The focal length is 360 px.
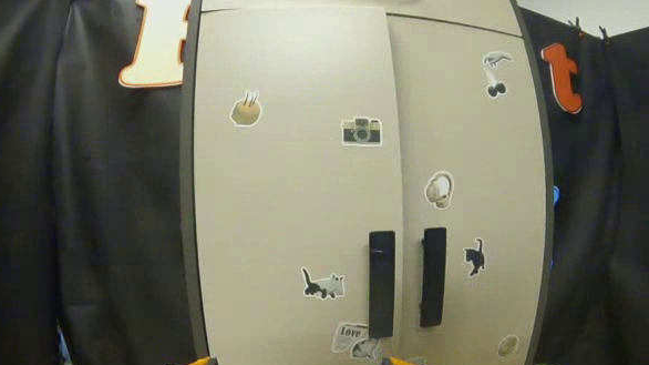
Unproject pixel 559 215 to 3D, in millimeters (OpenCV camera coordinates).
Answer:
(726, 98, 911)

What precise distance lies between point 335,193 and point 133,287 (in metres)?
0.617

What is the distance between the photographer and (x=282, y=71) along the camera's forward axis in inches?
16.99

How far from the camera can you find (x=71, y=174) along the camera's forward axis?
68.9 centimetres

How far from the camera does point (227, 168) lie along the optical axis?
16.37 inches

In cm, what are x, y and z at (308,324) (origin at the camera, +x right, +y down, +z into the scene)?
(-1.8, 20.1, 41.0)

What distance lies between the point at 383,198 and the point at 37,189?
72.8 centimetres

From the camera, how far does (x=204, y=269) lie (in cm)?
40.6

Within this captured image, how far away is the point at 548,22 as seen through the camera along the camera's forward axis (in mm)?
909

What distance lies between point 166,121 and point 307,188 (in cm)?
50.8

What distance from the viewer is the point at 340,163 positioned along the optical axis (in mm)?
430

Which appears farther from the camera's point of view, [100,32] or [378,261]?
[100,32]

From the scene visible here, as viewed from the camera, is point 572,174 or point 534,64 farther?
point 572,174

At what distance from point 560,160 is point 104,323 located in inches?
53.72

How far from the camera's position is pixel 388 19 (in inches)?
19.26

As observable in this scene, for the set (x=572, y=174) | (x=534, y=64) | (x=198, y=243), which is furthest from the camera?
(x=572, y=174)

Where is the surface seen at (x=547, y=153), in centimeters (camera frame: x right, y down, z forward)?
(36.3, -6.0, 49.4)

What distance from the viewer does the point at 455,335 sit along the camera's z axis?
1.483 feet

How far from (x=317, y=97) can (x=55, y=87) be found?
2.368ft

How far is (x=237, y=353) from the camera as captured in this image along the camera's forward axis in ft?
1.312

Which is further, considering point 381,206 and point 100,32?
point 100,32

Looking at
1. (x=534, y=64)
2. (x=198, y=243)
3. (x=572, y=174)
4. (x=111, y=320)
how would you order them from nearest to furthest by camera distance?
(x=198, y=243)
(x=534, y=64)
(x=111, y=320)
(x=572, y=174)

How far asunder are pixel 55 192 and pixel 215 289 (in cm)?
57.6
